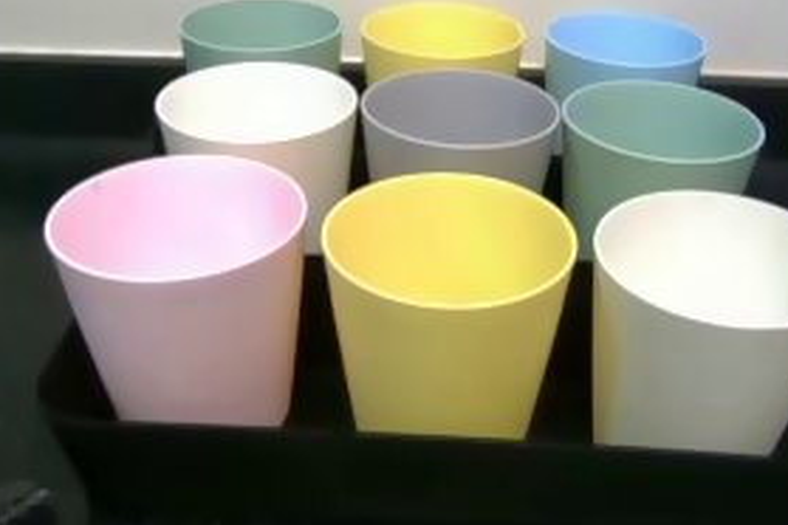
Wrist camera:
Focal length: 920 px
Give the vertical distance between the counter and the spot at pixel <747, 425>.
4.9 centimeters.
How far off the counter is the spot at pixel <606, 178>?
7.5 centimeters.
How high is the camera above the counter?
22.7 centimeters.
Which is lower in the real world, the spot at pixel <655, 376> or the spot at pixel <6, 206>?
The spot at pixel <6, 206>.
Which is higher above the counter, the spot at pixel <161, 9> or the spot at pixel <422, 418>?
The spot at pixel <161, 9>.
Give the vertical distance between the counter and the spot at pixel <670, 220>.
8.3 centimeters.
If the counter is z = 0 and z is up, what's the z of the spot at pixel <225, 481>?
1.7 centimeters.
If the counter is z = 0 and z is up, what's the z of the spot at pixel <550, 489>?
2.1 centimeters.
